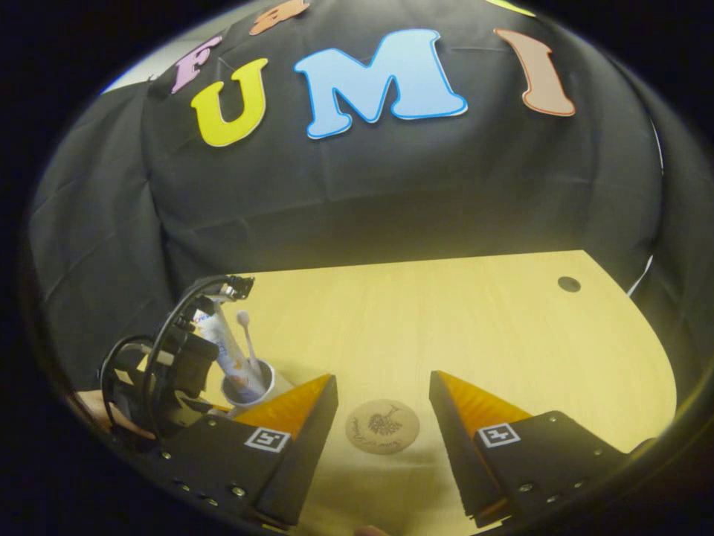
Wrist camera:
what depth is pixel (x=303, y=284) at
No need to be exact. Somewhere near 57 centimeters.
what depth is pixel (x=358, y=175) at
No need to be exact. Somewhere near 50 centimeters.
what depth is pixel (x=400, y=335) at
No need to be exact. Somewhere near 37 centimeters.
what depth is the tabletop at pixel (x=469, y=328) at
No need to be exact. Somewhere near 34 centimeters.
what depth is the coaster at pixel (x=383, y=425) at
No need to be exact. Somewhere near 23 centimeters.
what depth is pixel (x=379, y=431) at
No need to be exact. Somewhere near 23 centimeters.
